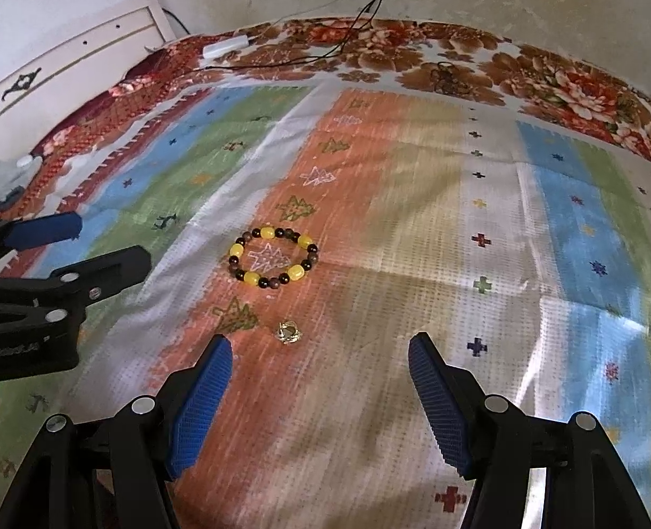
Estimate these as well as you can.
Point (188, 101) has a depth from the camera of 587 mm.
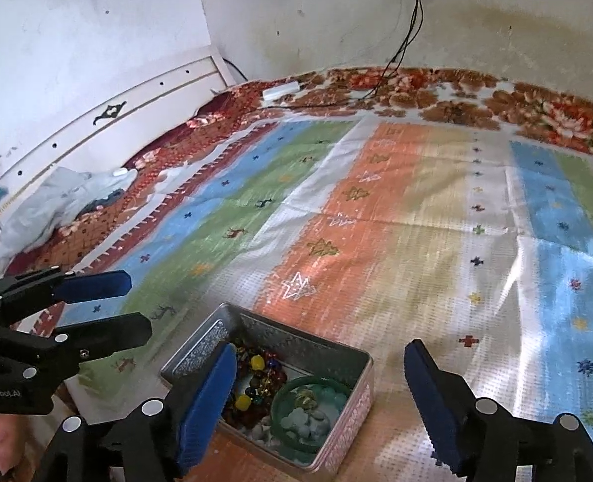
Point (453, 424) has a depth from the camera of 60 mm.
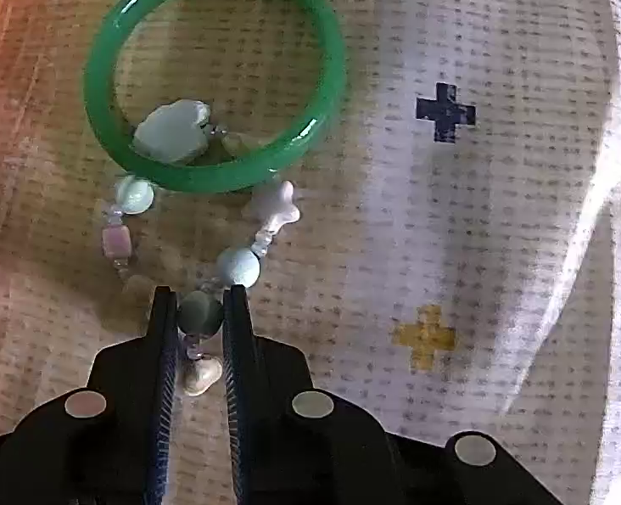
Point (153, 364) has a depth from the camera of 86 mm.
